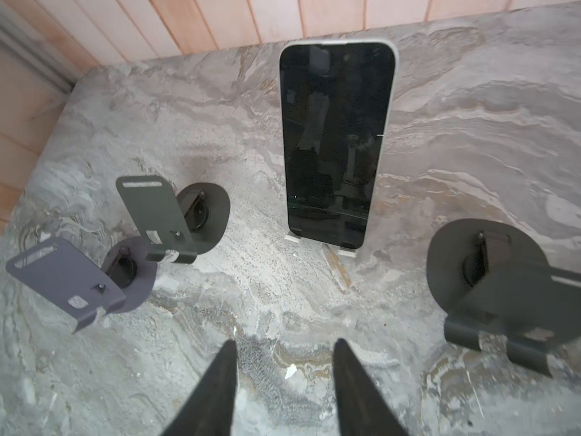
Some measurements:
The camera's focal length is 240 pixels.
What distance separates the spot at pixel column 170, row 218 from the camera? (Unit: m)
0.220

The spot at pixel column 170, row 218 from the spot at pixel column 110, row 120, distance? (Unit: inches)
11.2

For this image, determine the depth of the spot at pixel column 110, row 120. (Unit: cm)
38.1

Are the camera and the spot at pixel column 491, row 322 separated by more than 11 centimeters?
Yes.

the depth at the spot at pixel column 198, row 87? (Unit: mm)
352

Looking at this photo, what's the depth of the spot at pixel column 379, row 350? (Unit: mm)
202

